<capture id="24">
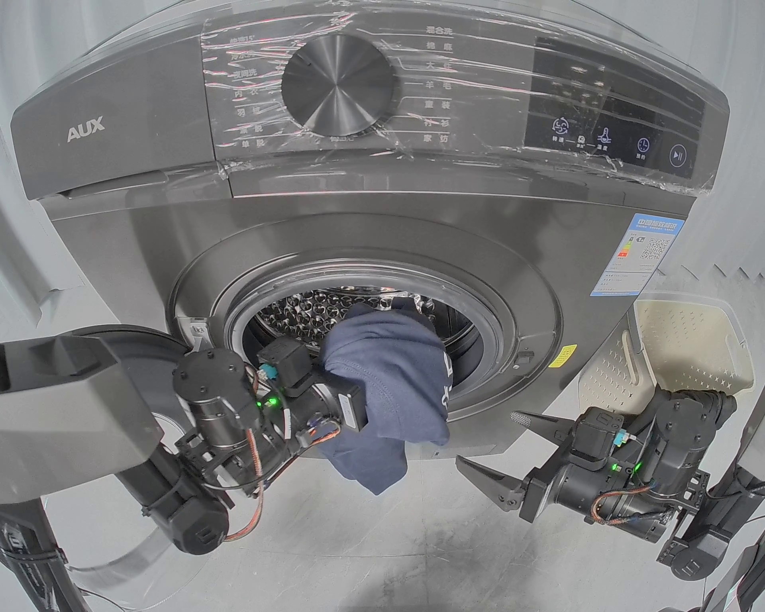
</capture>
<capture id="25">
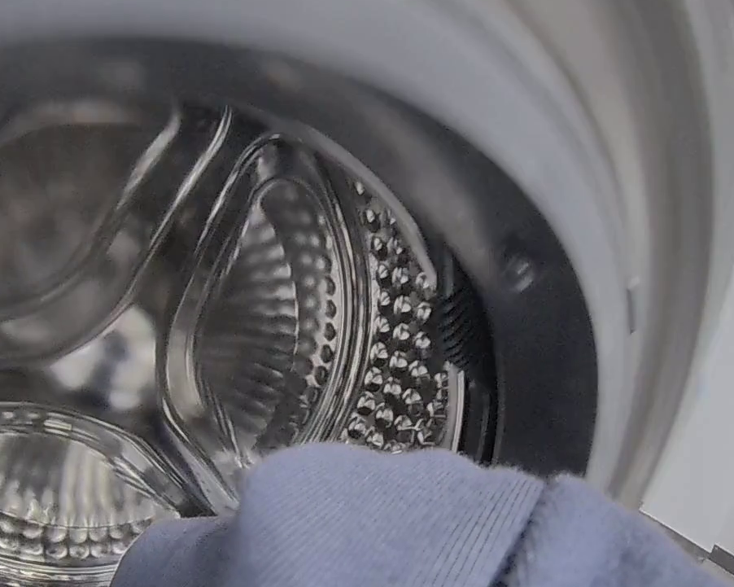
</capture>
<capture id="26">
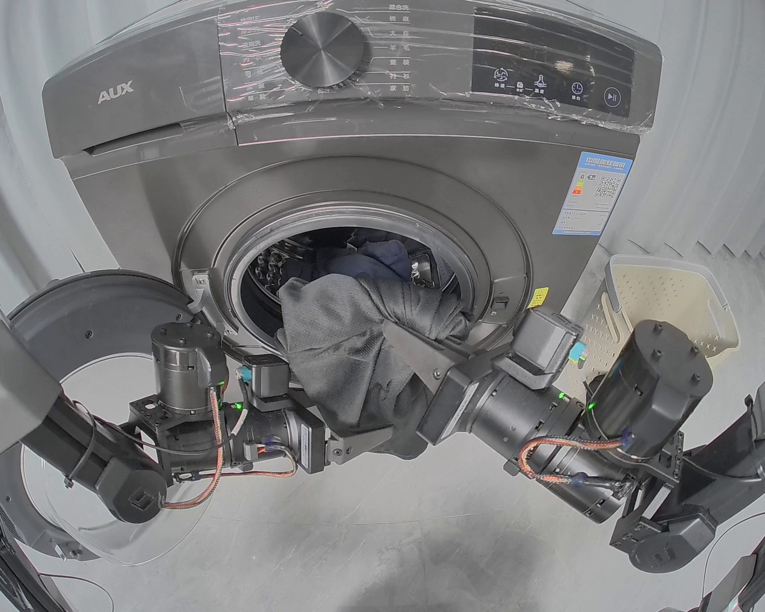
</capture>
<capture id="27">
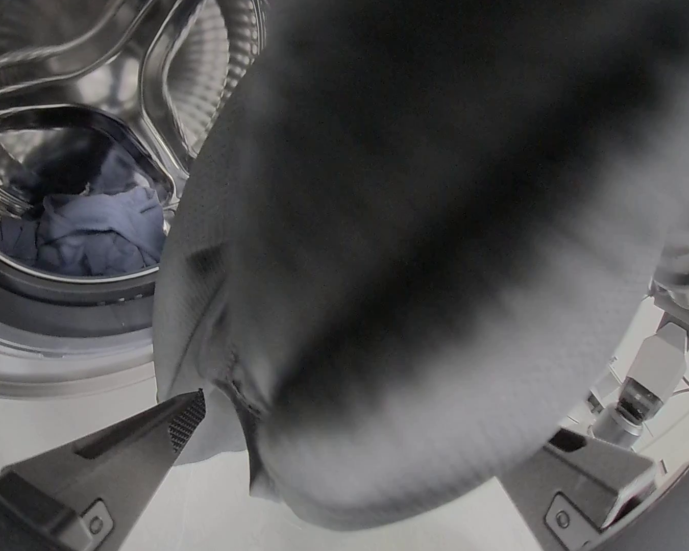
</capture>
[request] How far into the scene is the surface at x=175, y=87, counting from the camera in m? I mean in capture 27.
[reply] The depth is 0.290 m.
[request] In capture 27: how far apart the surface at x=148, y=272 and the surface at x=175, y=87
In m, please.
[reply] Best guess: 0.282 m.
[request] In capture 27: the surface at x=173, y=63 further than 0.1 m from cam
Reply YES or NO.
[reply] YES
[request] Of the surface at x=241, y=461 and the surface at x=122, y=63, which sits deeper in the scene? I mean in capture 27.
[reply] Farther: the surface at x=241, y=461
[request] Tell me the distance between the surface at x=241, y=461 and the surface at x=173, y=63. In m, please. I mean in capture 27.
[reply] The distance is about 0.688 m.
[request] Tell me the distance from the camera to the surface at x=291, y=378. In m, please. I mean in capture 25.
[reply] 0.427 m or so.
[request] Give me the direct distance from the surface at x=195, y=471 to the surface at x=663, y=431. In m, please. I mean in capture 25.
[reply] Estimated: 0.390 m.
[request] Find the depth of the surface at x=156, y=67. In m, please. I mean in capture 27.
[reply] Close to 0.243 m.
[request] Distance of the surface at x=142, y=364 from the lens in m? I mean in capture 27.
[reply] It's about 0.239 m away.
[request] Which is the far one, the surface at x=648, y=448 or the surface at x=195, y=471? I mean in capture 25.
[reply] Farther: the surface at x=195, y=471
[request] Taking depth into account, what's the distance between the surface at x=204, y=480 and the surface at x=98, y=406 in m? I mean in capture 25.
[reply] The distance is about 0.133 m.
